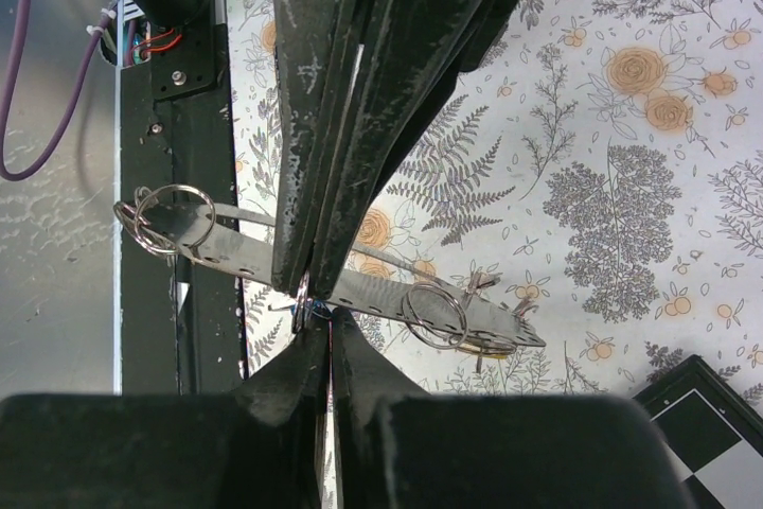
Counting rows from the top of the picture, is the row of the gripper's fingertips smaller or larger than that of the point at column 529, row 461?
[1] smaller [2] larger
1
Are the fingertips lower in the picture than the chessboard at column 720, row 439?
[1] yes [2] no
2
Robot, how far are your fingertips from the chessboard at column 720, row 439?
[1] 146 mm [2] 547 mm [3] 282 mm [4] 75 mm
3
